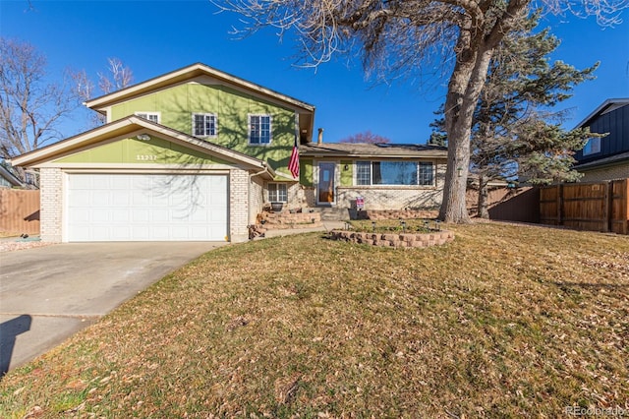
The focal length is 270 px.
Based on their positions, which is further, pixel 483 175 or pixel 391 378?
pixel 483 175

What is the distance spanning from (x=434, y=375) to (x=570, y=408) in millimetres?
931

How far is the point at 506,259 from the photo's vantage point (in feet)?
16.9

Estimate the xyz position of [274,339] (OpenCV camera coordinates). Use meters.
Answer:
(-0.42, 1.39, 2.88)

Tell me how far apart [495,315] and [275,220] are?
26.2ft

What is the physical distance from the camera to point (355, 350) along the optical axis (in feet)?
8.75

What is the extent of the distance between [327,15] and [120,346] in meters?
8.34

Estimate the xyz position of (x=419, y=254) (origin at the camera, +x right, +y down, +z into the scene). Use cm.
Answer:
(208, 89, 538)

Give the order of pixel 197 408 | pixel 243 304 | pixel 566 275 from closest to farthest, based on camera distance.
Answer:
pixel 197 408 < pixel 243 304 < pixel 566 275

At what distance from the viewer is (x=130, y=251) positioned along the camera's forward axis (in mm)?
7484

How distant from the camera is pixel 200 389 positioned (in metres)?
2.25

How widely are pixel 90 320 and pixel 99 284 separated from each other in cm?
158

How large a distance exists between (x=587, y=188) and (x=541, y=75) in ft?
19.2

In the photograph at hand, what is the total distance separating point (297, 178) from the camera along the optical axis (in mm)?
13062

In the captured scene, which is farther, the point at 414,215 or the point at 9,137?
the point at 9,137

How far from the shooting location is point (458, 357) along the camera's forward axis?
8.39 ft

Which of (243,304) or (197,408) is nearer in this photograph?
(197,408)

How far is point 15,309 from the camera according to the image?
3805 millimetres

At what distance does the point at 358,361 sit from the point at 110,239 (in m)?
9.54

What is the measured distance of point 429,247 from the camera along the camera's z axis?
5.76 metres

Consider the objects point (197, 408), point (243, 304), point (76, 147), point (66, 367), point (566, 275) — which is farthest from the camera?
point (76, 147)

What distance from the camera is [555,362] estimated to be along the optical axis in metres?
2.49

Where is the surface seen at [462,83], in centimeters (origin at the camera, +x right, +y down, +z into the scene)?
(503, -430, 920)
